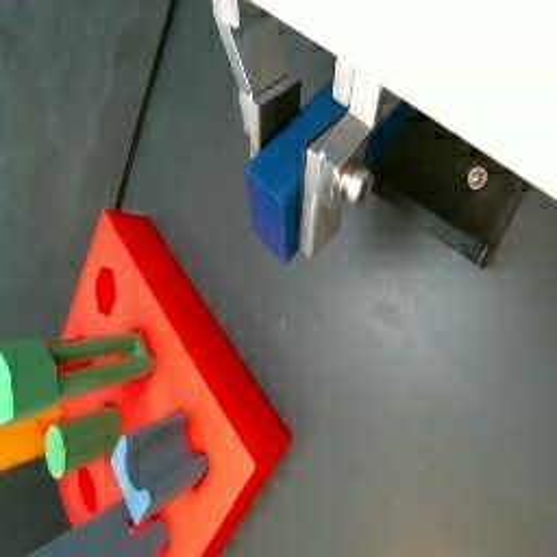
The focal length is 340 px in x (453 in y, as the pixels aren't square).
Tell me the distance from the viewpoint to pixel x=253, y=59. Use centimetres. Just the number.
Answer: 12.7
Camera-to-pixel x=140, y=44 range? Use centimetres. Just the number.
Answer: 33.8
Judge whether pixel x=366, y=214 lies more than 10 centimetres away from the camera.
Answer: Yes
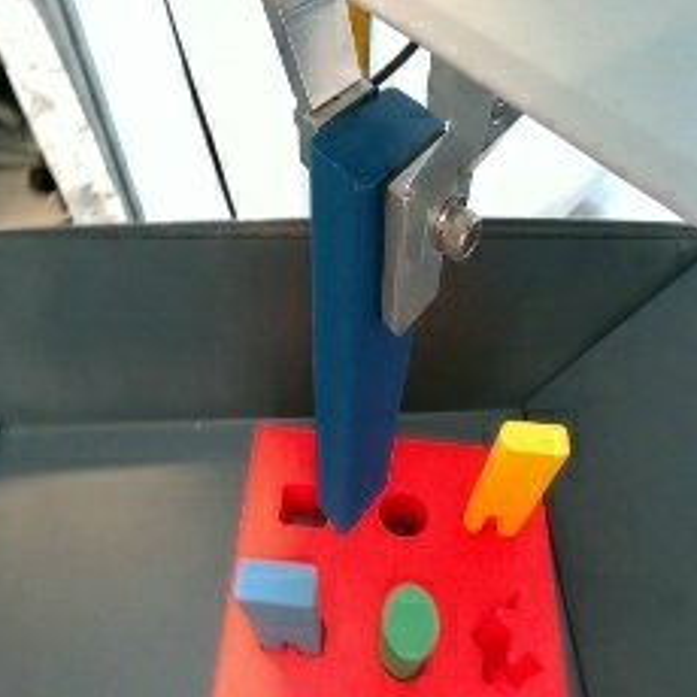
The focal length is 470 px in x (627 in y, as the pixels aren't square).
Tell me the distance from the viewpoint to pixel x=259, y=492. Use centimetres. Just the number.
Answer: 36.3
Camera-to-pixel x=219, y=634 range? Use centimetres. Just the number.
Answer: 36.2
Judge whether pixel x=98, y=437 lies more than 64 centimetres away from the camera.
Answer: No
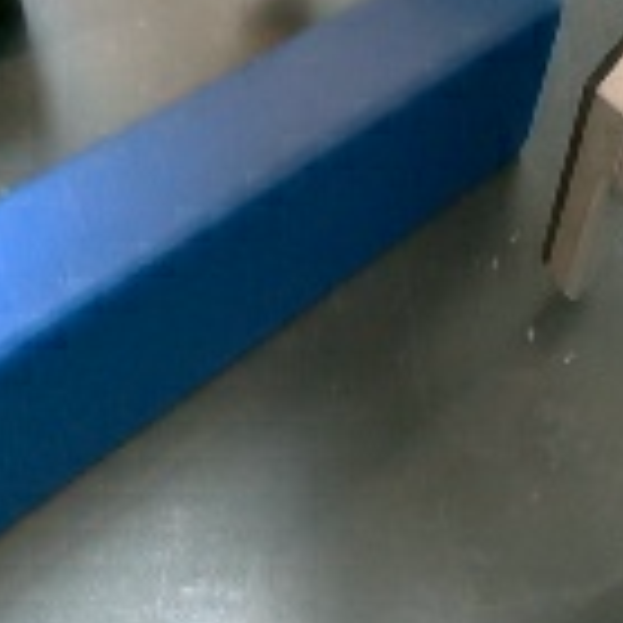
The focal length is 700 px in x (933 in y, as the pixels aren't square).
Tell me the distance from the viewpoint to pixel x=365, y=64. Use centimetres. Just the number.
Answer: 11.5
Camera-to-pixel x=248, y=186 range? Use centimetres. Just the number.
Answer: 10.5
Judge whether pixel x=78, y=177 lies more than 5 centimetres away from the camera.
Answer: Yes
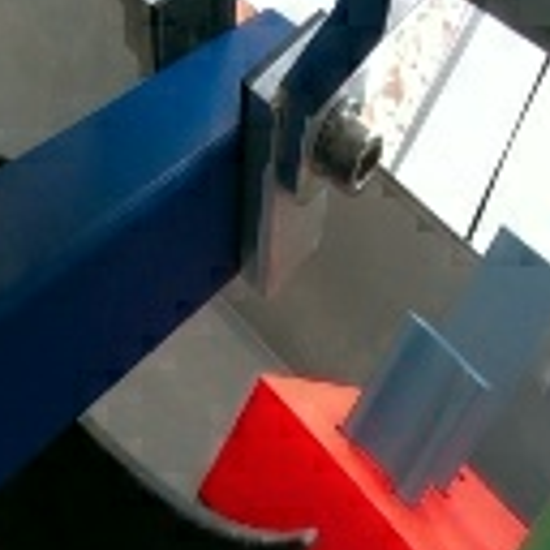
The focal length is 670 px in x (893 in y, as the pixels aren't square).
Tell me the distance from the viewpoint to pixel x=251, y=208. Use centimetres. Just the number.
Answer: 13.0
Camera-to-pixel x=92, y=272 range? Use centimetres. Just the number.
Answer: 10.7
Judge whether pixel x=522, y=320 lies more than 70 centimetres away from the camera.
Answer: No
